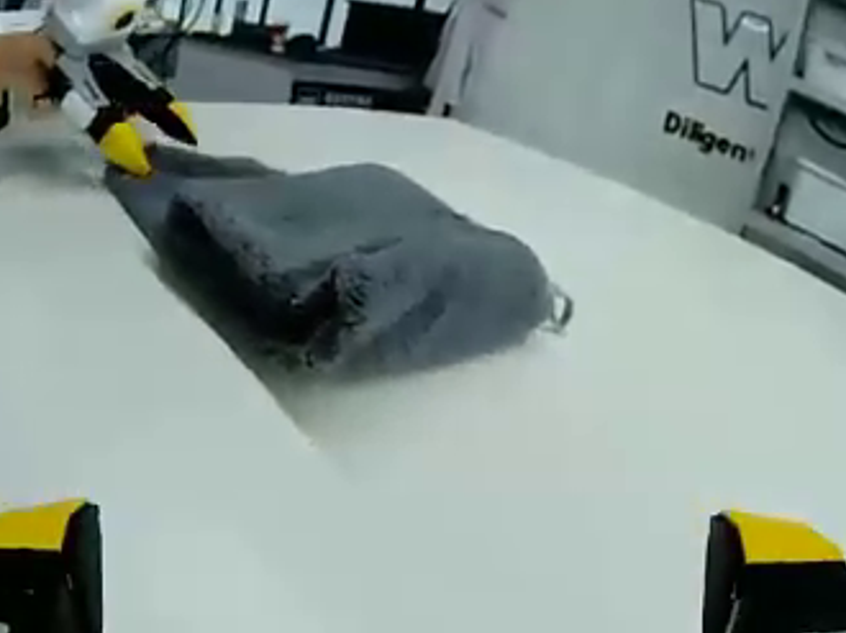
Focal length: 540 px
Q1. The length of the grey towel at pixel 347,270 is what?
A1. About 25.0 cm.

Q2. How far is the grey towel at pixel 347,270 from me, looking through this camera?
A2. About 23.5 cm.

